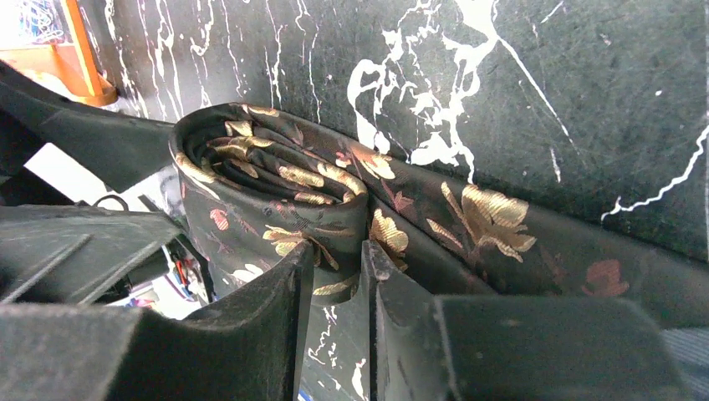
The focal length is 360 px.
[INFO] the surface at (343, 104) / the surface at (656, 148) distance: 104 mm
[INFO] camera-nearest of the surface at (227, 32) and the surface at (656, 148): the surface at (656, 148)
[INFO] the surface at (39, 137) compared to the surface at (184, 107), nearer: the surface at (39, 137)
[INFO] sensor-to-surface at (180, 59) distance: 247 mm
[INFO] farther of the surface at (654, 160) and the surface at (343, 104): the surface at (343, 104)
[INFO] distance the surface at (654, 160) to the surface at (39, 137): 299 mm
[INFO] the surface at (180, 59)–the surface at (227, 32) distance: 76 mm
